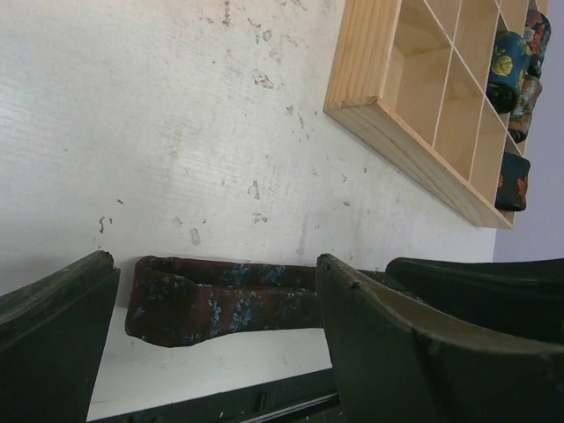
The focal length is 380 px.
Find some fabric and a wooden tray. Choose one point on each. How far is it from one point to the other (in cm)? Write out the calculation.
Fabric: at (202, 300), depth ≈ 20.7 cm
Wooden tray: at (406, 99), depth ≈ 38.8 cm
Gap in the image plane ≈ 25.8 cm
Depth gap = 38.8 - 20.7 = 18.1 cm
Straight-line distance = √(gap in the image plane² + depth gap²) = √(25.8² + 18.1²) = 31.5 cm
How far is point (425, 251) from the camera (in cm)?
48.8
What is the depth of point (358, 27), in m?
0.32
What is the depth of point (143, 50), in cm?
21.1
